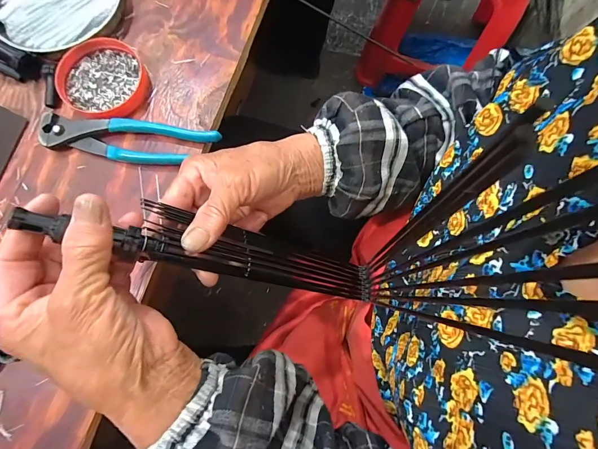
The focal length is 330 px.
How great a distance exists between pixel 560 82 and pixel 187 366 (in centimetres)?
27.8

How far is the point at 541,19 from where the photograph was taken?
4.337 feet

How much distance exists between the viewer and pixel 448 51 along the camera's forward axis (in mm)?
1224

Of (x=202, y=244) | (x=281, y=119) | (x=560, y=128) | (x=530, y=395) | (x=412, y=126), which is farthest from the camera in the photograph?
(x=281, y=119)

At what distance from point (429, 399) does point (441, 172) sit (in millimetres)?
157

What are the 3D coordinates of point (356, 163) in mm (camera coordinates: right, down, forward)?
(47, -51, 274)

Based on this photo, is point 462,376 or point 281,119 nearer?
point 462,376

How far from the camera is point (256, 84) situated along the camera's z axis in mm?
1186

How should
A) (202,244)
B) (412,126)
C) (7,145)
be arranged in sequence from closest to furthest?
(202,244), (412,126), (7,145)

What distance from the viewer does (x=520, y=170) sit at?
190 millimetres

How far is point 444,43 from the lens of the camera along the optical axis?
1237 mm

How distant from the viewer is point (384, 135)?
0.885 ft

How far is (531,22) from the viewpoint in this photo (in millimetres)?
1328

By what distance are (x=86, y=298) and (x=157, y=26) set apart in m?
0.308

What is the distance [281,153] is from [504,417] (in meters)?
0.214

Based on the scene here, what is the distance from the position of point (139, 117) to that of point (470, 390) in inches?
13.54

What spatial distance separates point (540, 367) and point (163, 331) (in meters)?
0.199

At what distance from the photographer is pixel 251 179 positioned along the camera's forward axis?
24.0 centimetres

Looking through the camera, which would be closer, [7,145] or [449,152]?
[449,152]

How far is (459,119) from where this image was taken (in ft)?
0.912

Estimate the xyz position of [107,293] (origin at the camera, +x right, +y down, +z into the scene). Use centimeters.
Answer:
(-10.2, 3.7, 17.7)

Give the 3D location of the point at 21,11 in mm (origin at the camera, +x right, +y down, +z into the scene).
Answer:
(-287, -220, 342)

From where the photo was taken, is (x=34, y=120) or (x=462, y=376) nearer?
(x=462, y=376)
